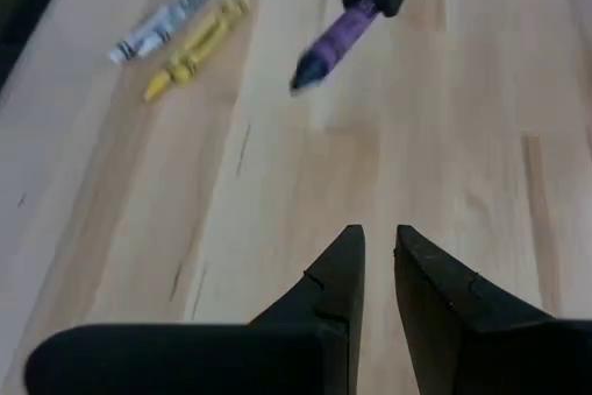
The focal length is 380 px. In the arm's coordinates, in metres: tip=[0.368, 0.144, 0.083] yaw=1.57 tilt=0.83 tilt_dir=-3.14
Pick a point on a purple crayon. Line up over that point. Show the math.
Purple crayon: pixel (322, 57)
Spot straight below the gripper: (371, 300)
Error right in the picture ≈ -0.018 m
Error up in the picture ≈ 0.042 m
Picture right, in the arm's axes = (cos(yaw), sin(yaw)) = (cos(1.57), sin(1.57)) = (0.001, 1.000)
Picture up, in the arm's axes = (-sin(yaw), cos(yaw)) = (-1.000, 0.001)
Move = error right × picture right + error up × picture up = -0.018 × (0.001, 1.000) + 0.042 × (-1.000, 0.001) = (-0.042, -0.018) m
Target = tip + move = (0.368, 0.144) + (-0.042, -0.018) = (0.326, 0.126) m
Length of the move = √((-0.042)² + (-0.018)²) = 0.046 m
Lined up already (within 0.02 m)? 0.046 ≥ 0.02, so no
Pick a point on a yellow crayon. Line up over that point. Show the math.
Yellow crayon: pixel (219, 23)
Spot straight below the gripper: (371, 300)
Error right in the picture ≈ -0.098 m
Error up in the picture ≈ 0.174 m
Picture right, in the arm's axes = (cos(yaw), sin(yaw)) = (cos(1.57), sin(1.57)) = (0.001, 1.000)
Picture up, in the arm's axes = (-sin(yaw), cos(yaw)) = (-1.000, 0.001)
Move = error right × picture right + error up × picture up = -0.098 × (0.001, 1.000) + 0.174 × (-1.000, 0.001) = (-0.174, -0.098) m
Target = tip + move = (0.368, 0.144) + (-0.174, -0.098) = (0.194, 0.046) m
Length of the move = √((-0.174)² + (-0.098)²) = 0.200 m
Lined up already (within 0.02 m)? 0.200 ≥ 0.02, so no
